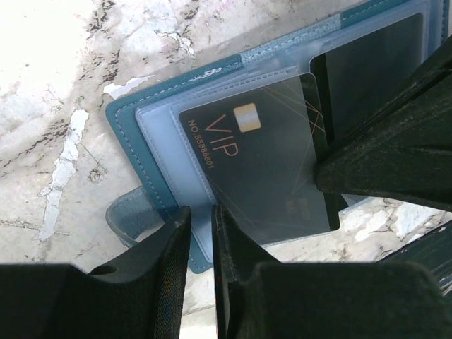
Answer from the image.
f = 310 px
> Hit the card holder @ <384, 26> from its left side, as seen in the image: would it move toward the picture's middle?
No.
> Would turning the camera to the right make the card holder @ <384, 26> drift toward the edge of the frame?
No.
